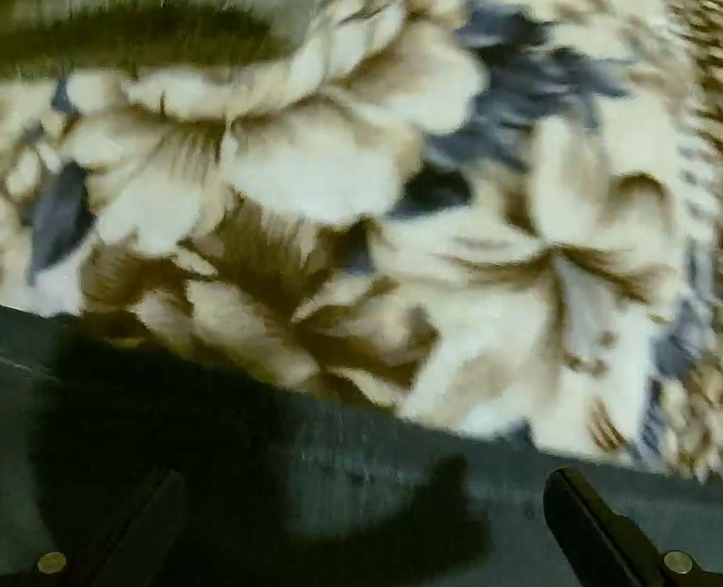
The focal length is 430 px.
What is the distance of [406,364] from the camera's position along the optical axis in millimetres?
128

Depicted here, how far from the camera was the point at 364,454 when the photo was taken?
124 millimetres

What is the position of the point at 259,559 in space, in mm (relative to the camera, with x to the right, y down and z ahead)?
(-31, 78, 106)

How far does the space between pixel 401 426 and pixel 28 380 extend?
0.405 ft

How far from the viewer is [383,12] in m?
0.142

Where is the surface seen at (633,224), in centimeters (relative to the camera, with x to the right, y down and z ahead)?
(10.7, -3.0, 14.4)

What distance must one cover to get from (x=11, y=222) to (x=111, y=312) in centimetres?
6.1

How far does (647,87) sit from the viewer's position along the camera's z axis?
6.20 inches

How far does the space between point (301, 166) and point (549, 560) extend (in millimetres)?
164

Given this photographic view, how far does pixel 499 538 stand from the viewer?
12.4cm

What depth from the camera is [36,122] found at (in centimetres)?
12.1

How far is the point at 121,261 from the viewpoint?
0.120 meters

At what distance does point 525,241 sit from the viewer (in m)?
0.137

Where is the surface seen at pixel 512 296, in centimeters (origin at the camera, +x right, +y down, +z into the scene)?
(4.9, 0.0, 13.4)

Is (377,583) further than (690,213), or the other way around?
(690,213)

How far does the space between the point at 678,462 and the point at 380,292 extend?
15.1cm

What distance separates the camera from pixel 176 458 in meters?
0.110

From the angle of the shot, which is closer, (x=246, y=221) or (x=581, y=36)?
(x=246, y=221)

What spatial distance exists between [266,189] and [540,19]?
0.147 meters

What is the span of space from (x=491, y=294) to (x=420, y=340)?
0.028 meters

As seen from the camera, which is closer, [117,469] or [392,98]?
[117,469]
